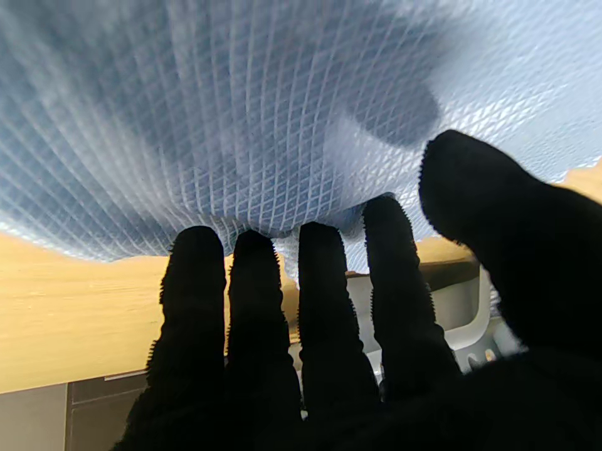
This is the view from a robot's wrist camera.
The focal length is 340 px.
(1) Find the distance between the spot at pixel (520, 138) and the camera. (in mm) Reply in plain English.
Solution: The spot at pixel (520, 138) lies at roughly 131 millimeters from the camera.
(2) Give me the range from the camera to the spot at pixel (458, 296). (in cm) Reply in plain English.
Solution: Relative to the camera, the spot at pixel (458, 296) sits at a depth of 29.5 centimeters.
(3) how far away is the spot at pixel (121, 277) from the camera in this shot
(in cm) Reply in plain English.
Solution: Seen from the camera, the spot at pixel (121, 277) lies at a depth of 17.0 centimeters.
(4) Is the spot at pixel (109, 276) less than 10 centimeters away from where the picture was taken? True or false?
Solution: false
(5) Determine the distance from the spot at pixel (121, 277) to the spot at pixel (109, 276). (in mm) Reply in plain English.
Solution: A string stretched from the spot at pixel (121, 277) to the spot at pixel (109, 276) would measure 6 millimeters.
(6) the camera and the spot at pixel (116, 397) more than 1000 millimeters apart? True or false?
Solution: false
